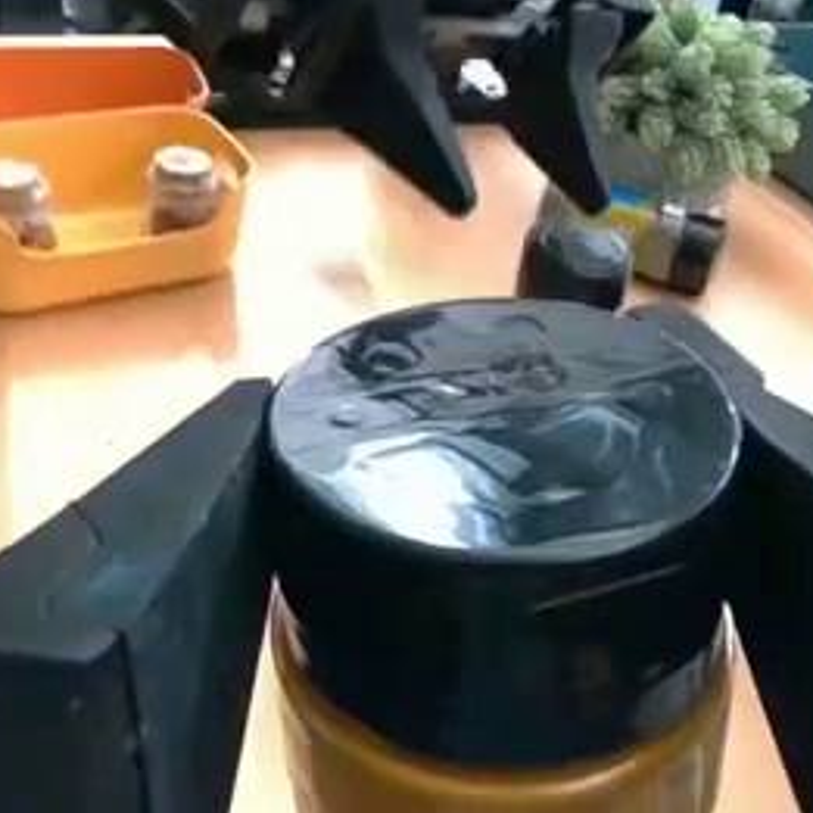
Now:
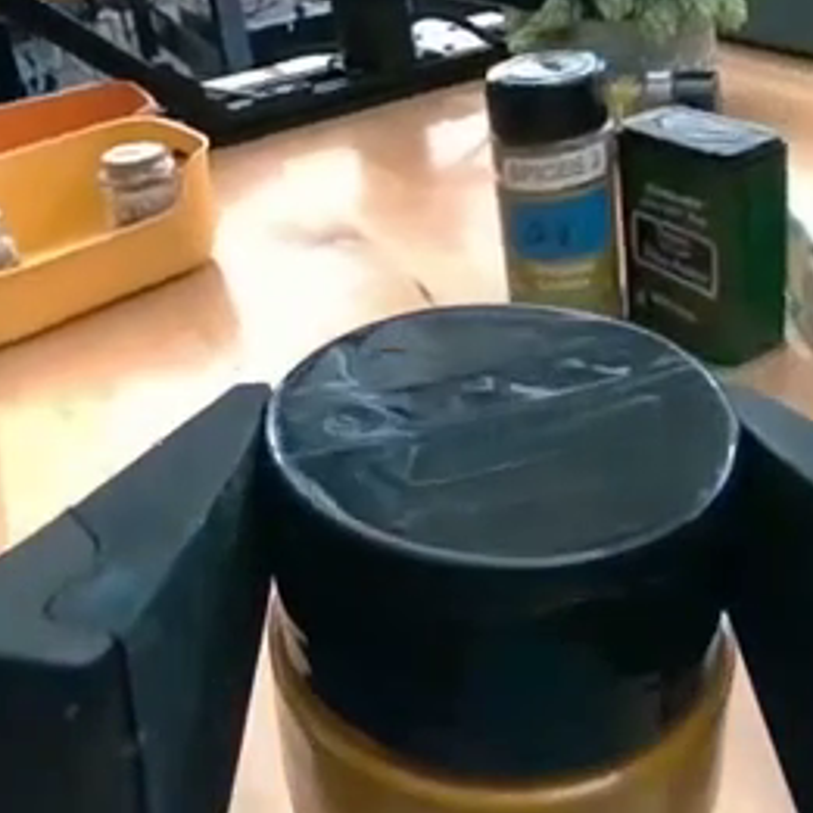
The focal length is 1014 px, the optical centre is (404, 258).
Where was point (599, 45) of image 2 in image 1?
[631, 160]
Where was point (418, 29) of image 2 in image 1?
[466, 69]
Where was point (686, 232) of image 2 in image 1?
hidden
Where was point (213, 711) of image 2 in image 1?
on the gripper
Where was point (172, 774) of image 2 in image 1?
on the gripper
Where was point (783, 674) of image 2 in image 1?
on the gripper
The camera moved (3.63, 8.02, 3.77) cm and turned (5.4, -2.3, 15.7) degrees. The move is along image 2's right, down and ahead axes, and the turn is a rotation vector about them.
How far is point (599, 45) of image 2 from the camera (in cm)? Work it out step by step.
Match in image 1: (631, 160)
Lens distortion: small
With the camera's turn undone = (631, 160) rotated by (-5.4, 2.3, -15.7) degrees = (650, 191)
Disparity in y = 191 - 45 = 146 px
Pixels from centre = 191 - 258 = -67 px
Depth = (focal length · move down - pixels from centre · move ahead) / disparity = (1014 · 8.02 - (-67) · 3.77) / 146 = (8132.28 - (-252.59)) / 146 = 8384.87 / 146 = 57.4 cm
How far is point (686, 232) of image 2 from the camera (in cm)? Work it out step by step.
Match in image 1: hidden, so can't triangulate
Depth by eye ≈ 35.3 cm
